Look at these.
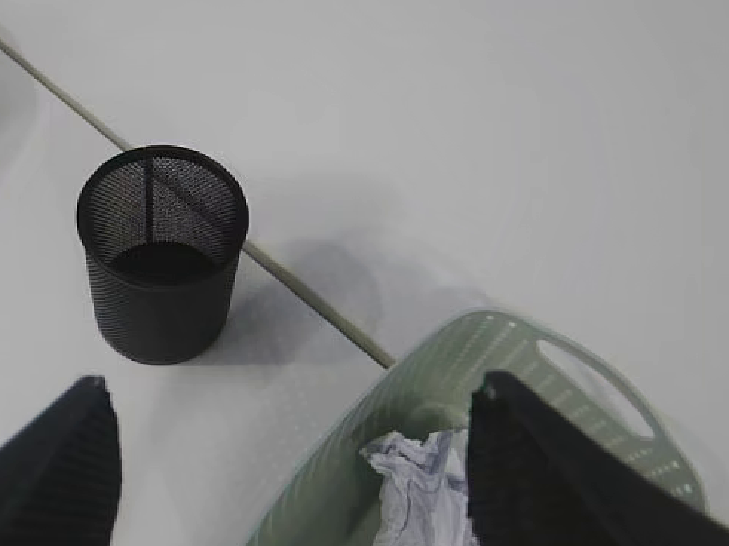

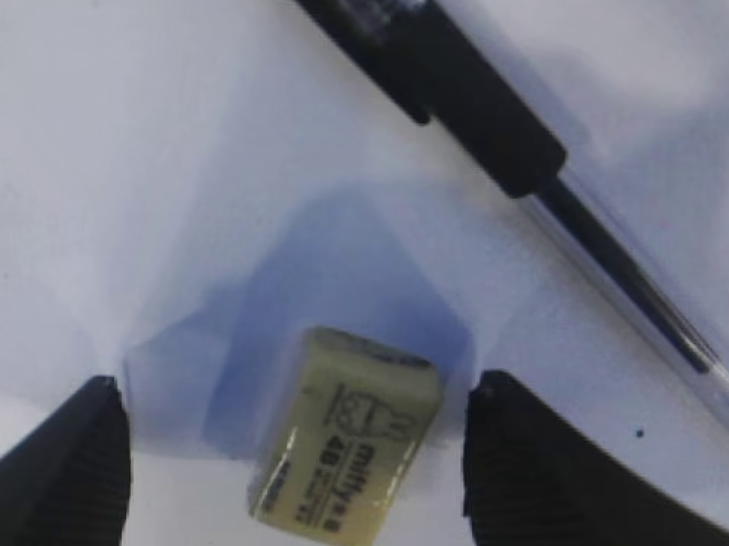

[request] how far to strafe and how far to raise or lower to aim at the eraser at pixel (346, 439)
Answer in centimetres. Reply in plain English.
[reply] It needs 0.8 cm to the right and 0.2 cm down.
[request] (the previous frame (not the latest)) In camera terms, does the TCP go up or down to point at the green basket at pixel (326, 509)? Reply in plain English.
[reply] Down from the camera's view.
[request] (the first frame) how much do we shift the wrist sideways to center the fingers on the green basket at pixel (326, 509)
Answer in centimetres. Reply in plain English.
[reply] Roughly 2.0 cm to the right for the green basket at pixel (326, 509).
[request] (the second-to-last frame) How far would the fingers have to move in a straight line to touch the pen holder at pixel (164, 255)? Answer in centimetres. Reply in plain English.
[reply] Approximately 33.2 cm.
